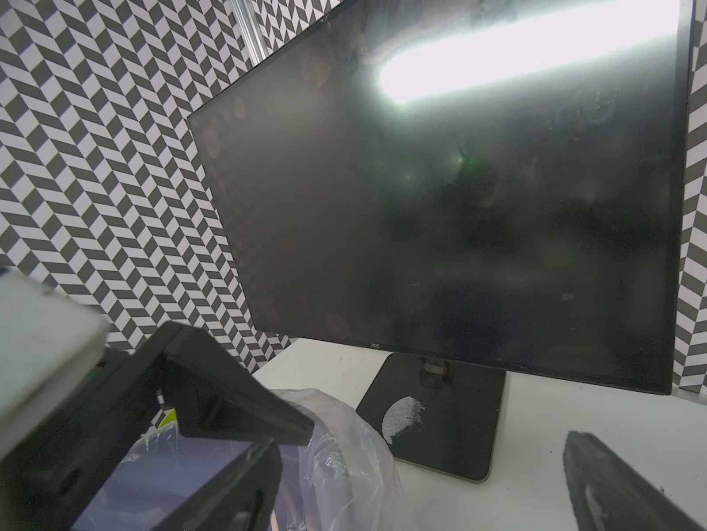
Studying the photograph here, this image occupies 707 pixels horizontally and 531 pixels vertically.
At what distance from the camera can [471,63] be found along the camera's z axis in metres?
0.229

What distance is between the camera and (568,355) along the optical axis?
0.239 meters

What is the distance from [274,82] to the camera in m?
0.371

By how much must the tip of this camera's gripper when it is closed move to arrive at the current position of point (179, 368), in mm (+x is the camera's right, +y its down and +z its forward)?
(-108, -2, 78)

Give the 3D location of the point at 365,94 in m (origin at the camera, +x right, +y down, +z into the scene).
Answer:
(0.014, -0.157, 0.297)

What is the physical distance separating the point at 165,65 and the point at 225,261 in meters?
0.362

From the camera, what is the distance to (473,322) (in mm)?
290

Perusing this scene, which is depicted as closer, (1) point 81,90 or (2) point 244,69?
(1) point 81,90

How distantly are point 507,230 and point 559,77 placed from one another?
10.8 cm

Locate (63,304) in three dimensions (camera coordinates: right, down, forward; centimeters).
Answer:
(-7.5, 1.0, 8.7)

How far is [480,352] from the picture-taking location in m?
0.295

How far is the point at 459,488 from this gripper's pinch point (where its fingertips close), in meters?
0.376

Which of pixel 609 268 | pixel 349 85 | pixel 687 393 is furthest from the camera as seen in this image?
pixel 687 393

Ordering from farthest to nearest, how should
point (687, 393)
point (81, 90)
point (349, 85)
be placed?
point (81, 90) → point (687, 393) → point (349, 85)

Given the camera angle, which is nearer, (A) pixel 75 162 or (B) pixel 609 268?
(B) pixel 609 268

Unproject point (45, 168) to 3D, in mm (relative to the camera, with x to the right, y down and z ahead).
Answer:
(-472, -139, 530)

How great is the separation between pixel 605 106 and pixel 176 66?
2.350 feet

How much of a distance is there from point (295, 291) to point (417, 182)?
256mm

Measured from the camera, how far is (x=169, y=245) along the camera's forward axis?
2.117 ft

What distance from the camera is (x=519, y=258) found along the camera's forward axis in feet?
0.799

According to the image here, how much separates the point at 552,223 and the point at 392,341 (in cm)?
22.1

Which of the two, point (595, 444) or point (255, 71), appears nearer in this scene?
point (595, 444)

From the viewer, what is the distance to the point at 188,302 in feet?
2.227

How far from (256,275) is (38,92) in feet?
1.327

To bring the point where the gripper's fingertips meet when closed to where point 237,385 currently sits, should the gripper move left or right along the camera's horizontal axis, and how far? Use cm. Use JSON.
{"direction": "left", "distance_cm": 8.2}

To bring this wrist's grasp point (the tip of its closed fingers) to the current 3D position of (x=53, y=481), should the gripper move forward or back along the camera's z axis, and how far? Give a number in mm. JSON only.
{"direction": "forward", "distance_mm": 27}

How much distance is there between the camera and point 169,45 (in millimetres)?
615
